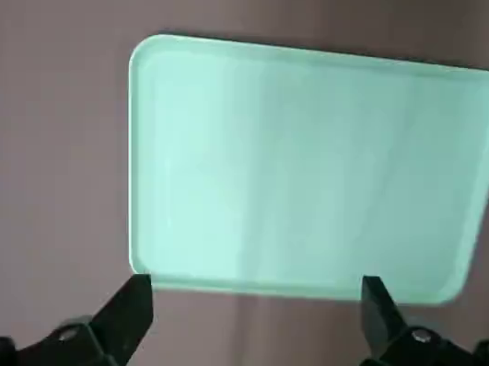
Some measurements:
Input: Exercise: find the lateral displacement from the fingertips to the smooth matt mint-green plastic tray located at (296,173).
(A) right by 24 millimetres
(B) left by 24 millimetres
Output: A
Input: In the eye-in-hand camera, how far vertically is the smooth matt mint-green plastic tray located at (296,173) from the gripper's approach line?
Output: Up by 13 millimetres.
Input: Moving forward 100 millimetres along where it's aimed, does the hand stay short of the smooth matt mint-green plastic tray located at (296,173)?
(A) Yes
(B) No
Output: A
